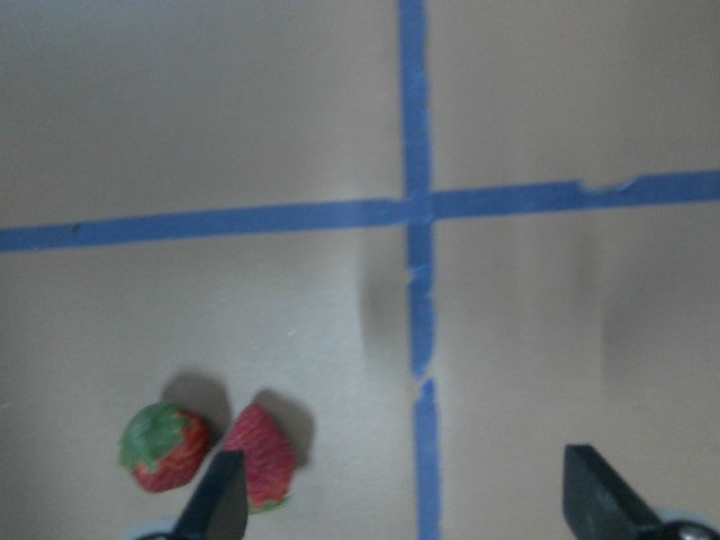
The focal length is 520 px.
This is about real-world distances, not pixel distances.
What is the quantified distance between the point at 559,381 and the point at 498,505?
0.06 meters

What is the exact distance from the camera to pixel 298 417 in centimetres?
20.8

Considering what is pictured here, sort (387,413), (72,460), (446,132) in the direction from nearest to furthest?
(446,132), (387,413), (72,460)

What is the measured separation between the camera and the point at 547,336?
18.5 centimetres

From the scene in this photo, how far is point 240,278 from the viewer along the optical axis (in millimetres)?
202

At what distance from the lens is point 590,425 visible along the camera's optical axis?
0.19 m

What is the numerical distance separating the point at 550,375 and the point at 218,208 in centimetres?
13.7

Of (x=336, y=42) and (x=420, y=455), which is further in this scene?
(x=420, y=455)

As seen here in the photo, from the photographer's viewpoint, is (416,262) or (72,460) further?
(72,460)

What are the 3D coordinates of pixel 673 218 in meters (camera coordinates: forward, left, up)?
(0.171, -0.102, 0.017)

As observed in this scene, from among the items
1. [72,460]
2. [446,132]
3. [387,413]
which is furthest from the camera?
[72,460]

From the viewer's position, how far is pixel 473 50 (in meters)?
0.17

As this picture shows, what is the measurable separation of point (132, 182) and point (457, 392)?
148 mm

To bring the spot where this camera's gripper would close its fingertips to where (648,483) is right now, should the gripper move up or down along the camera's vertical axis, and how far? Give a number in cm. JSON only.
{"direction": "down", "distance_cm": 1.9}

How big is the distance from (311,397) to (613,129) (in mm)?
144

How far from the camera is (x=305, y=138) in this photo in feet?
0.61

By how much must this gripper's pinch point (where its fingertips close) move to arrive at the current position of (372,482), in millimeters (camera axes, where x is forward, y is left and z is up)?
(47, 8, -26)

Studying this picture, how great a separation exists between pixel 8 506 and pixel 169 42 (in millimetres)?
223

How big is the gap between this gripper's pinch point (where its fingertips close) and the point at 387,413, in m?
0.04

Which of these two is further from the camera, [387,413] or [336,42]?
[387,413]

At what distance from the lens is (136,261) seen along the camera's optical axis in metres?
0.21

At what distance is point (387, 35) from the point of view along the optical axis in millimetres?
176

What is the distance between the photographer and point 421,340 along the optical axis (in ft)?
0.64

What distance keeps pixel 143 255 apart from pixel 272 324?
5.9cm

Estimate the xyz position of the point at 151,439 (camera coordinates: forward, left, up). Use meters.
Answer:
(0.192, 0.077, -0.062)

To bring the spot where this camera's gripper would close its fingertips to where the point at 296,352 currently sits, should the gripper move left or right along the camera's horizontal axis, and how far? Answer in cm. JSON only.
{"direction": "left", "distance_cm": 3.7}

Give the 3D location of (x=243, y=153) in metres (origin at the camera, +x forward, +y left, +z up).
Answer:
(0.192, 0.043, 0.043)
